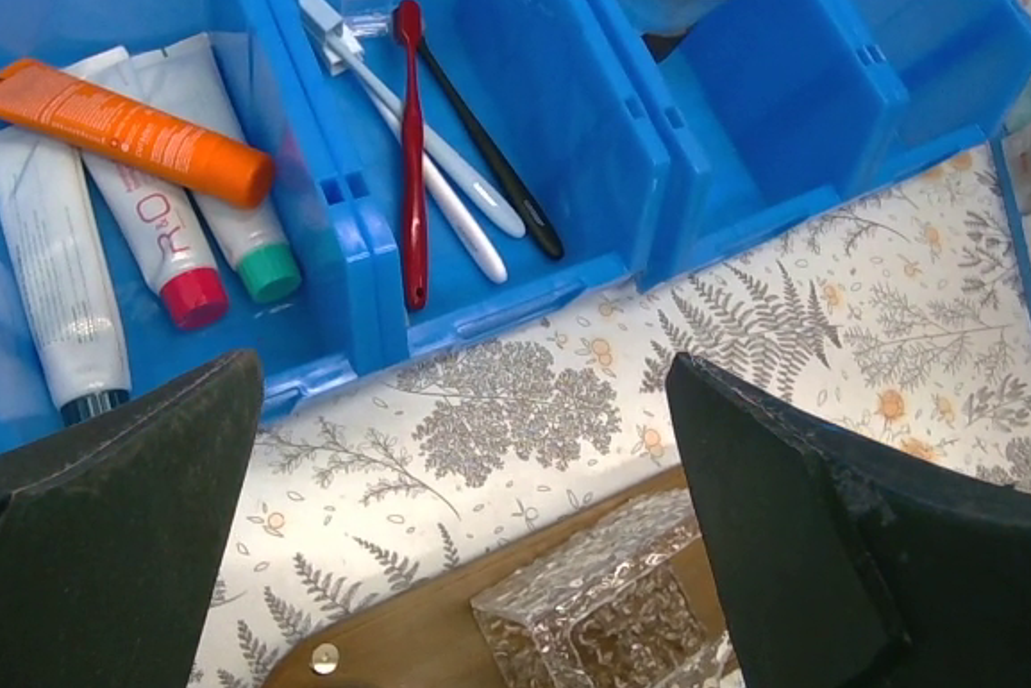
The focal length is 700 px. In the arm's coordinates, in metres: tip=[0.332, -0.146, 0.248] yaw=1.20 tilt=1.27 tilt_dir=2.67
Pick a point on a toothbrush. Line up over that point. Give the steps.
Toothbrush: at (408, 13)
Spot straight below the gripper: (333, 484)
Error right in the picture: about 0.017 m
Error up in the picture: about 0.263 m
Picture right, in the arm's axes = (cos(yaw), sin(yaw)) = (cos(1.20), sin(1.20)) = (0.362, 0.932)
Picture up, in the arm's axes = (-sin(yaw), cos(yaw)) = (-0.932, 0.362)
Move = error right * picture right + error up * picture up = 0.017 * (0.362, 0.932) + 0.263 * (-0.932, 0.362) = (-0.239, 0.111) m
New position = tip + move = (0.332, -0.146) + (-0.239, 0.111) = (0.093, -0.035) m
Length of the move = sqrt((-0.239)^2 + 0.111^2) = 0.264 m
Lined up already (within 0.02 m)? 0.264 >= 0.02, so no
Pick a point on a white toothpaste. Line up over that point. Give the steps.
White toothpaste: at (177, 75)
Spot straight below the gripper: (333, 484)
Error right in the picture: about -0.103 m
Error up in the picture: about 0.210 m
Picture right, in the arm's axes = (cos(yaw), sin(yaw)) = (cos(1.20), sin(1.20)) = (0.362, 0.932)
Picture up, in the arm's axes = (-sin(yaw), cos(yaw)) = (-0.932, 0.362)
Move = error right * picture right + error up * picture up = -0.103 * (0.362, 0.932) + 0.210 * (-0.932, 0.362) = (-0.233, -0.020) m
New position = tip + move = (0.332, -0.146) + (-0.233, -0.020) = (0.099, -0.166) m
Length of the move = sqrt((-0.233)^2 + (-0.020)^2) = 0.234 m
Lined up already (within 0.02 m)? 0.234 >= 0.02, so no
